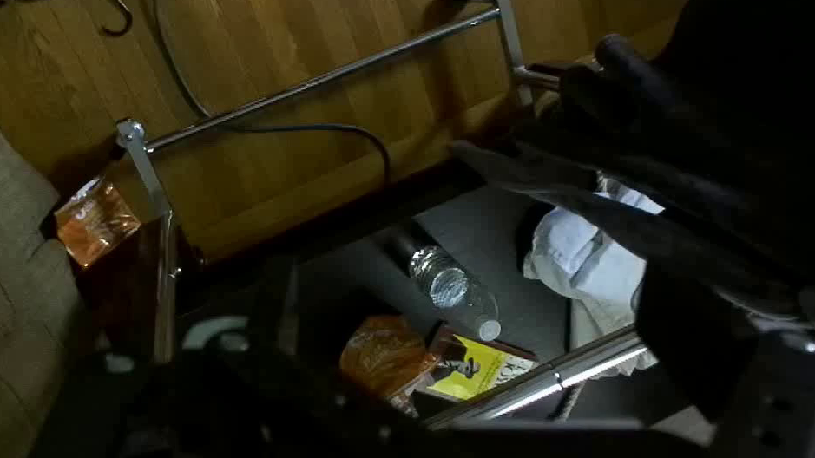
how big is the bottle lengthwise
Options: 55 millimeters | 93 millimeters | 155 millimeters | 260 millimeters
-> 155 millimeters
